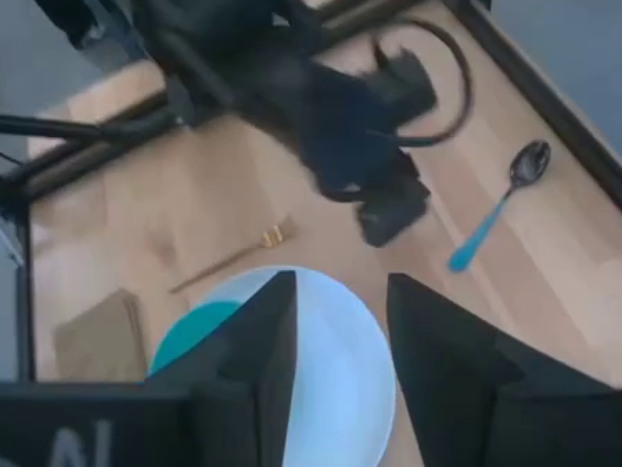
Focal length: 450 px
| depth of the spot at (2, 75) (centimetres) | 242.8 |
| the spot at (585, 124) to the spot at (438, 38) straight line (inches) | 8.8 |
